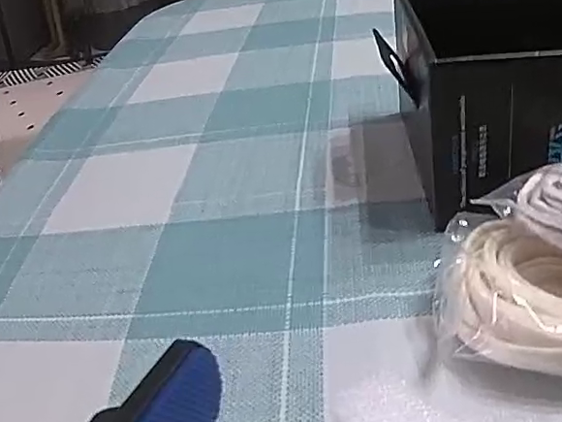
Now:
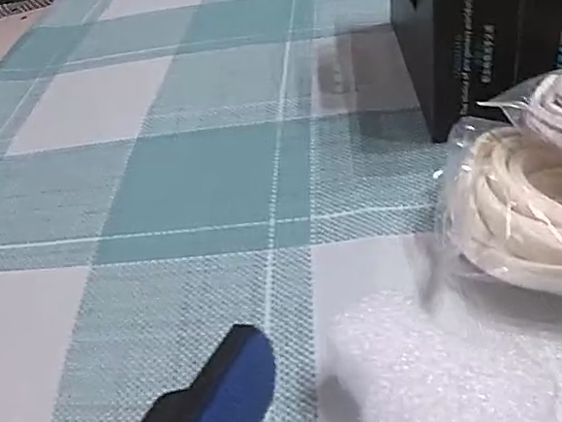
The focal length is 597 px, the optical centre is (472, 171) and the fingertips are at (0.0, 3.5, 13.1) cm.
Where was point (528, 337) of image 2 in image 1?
[511, 410]
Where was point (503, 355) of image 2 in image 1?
out of view
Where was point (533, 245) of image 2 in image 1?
[516, 330]
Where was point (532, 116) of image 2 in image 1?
[519, 213]
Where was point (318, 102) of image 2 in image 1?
[331, 192]
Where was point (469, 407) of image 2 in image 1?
out of view
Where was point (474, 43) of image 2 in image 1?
[469, 142]
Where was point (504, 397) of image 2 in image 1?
out of view
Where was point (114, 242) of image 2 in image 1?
[146, 319]
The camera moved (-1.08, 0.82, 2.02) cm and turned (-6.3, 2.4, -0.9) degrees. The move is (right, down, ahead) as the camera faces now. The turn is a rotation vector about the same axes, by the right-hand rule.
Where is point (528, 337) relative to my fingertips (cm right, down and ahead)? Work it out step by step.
Same point in image 1: (511, 410)
Lens distortion: large, but it has little effect on this depth
Without the rotation = (511, 410) rotated by (6.3, -2.4, 0.9) degrees = (482, 337)
Shift in x = 482 - 528 = -46 px
Pixels from centre = 482 - 472 = 10 px
Depth = (focal length × move right - pixels from centre × move ahead) / shift = (597 × (-1.08) - 10 × 2.02) / (-46) = (-644.76 - 20.2) / (-46) = -664.96 / (-46) = 14.5 cm
Right of the camera ≈ 1.4 cm
Down from the camera ≈ 4.2 cm
Offset = (right, down, depth) - fingertips = (1.4, 4.2, 14.5) - (0.0, 3.5, 13.1) = (1.4, 0.7, 1.4) cm
Would the fingertips close on that exact spot? maybe
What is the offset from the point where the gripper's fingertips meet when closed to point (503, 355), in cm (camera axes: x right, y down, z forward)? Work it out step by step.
Same point in image 1: out of view, so can't triangulate
Depth by eye ≈ 12.5 cm
Right of the camera ≈ 0.7 cm
Down from the camera ≈ 4.0 cm
Offset = (right, down, depth) - fingertips = (0.7, 4.0, 12.5) - (0.0, 3.5, 13.1) = (0.7, 0.5, -0.6) cm
Would the fingertips close on that exact spot? yes
